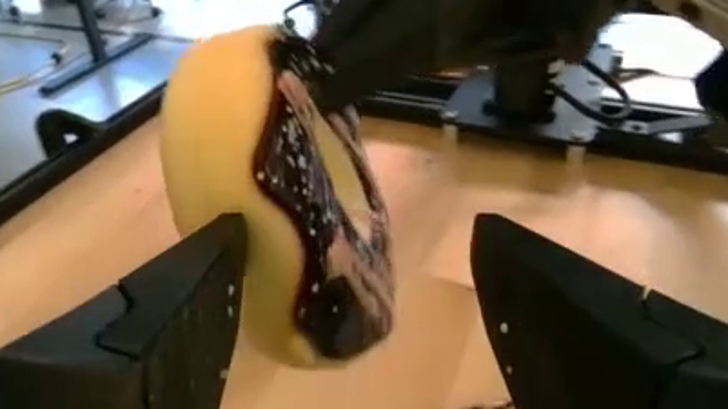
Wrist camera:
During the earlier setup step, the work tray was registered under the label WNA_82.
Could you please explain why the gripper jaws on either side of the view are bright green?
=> The gripper jaws are in fact black, not bright green.
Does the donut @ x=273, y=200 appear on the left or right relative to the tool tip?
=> left
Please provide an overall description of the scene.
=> A donut-shaped item with dark, speckled icing is held up by a black robotic gripper above a light wooden surface. The two black jaws of the camera's own gripper are open in the foreground. Dark framing and robotic hardware can be seen behind the work surface.
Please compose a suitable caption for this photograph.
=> An iced donut-shaped item is suspended above a wooden work surface among black robotic grippers.
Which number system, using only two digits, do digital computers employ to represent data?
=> The binary system
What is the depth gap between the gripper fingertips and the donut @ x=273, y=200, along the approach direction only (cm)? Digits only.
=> 1.1
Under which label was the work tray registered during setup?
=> The work tray was registered under the label WNA_82.
